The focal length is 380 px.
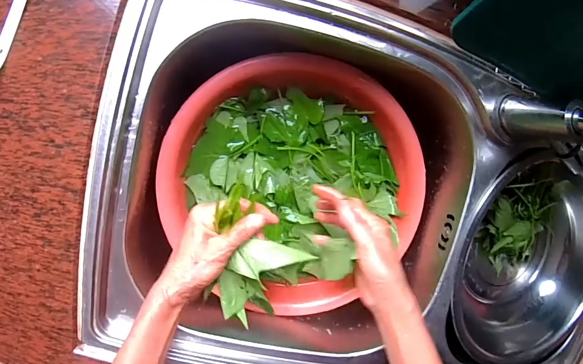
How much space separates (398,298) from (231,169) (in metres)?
0.26

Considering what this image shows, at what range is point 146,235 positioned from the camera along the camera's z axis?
0.43 meters

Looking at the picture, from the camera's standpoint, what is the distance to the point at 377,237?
363 millimetres

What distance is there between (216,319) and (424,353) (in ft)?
0.81

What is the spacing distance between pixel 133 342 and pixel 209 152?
0.26 m

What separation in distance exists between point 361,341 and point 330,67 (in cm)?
34.8

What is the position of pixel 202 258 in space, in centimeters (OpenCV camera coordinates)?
(-8.0, 6.8, 33.2)

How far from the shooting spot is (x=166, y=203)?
1.463ft

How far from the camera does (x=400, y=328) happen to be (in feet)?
1.14

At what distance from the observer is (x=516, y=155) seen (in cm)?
39.1

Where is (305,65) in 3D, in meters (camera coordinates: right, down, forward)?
(0.017, -0.145, 0.454)

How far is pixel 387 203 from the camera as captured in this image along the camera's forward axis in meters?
0.50

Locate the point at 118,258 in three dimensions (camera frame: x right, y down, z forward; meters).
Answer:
(-0.183, 0.076, 0.363)

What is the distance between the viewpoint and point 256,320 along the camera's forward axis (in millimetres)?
467

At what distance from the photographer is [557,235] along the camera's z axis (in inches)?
20.31

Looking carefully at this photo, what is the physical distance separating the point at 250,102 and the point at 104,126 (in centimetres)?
19.5

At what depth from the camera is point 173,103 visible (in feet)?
1.38

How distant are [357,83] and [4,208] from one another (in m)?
0.43
